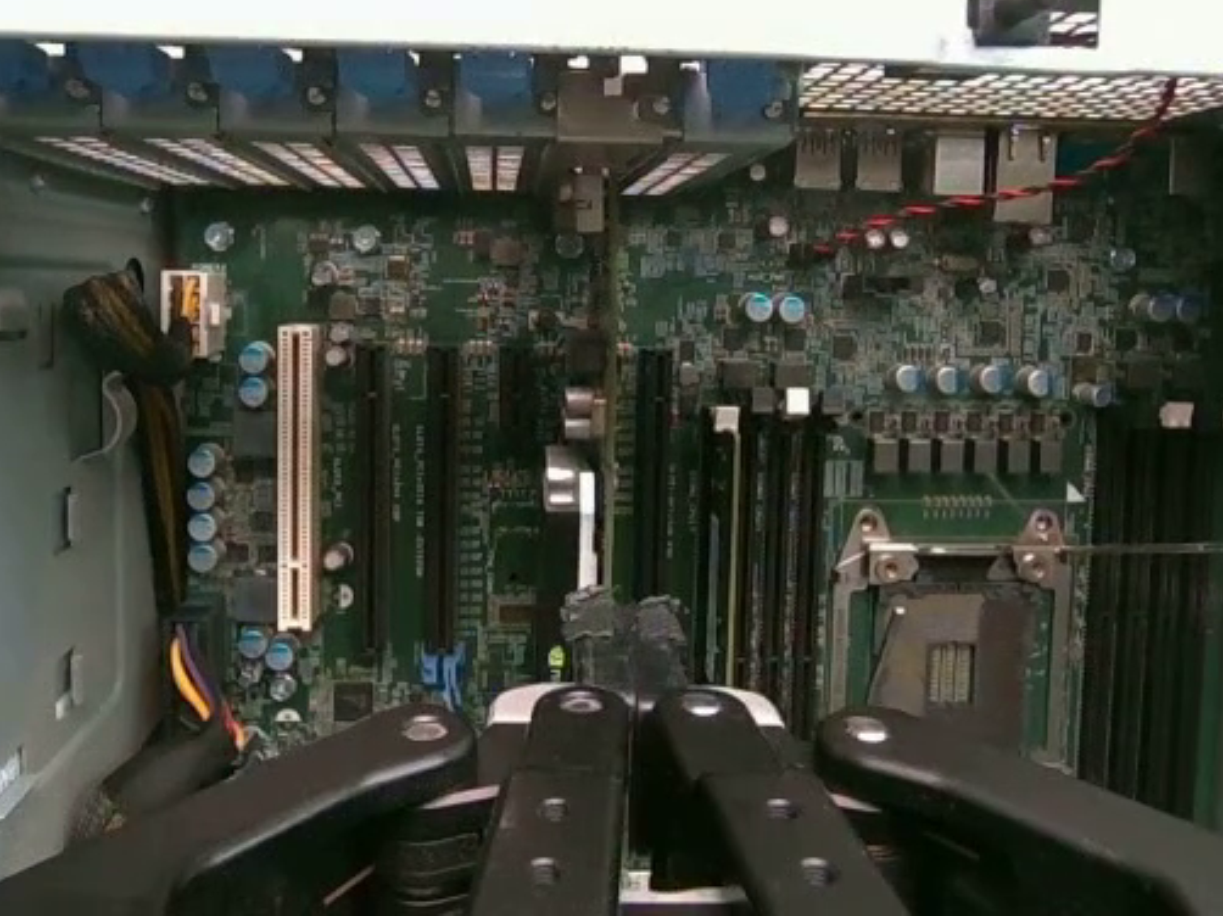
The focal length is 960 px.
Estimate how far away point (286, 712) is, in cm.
28.2
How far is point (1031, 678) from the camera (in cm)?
29.8
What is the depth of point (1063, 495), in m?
0.296
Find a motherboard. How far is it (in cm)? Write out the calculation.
Pixel: (773, 410)
Endpoints: (188, 444), (1094, 460)
Size in the image = √((1094 − 188)² + (460 − 444)²) = 906 px
True size ≈ 27.5 cm
Distance = focal length × true size / size in the image = 960 × 27.5 / 906 = 29.1 cm
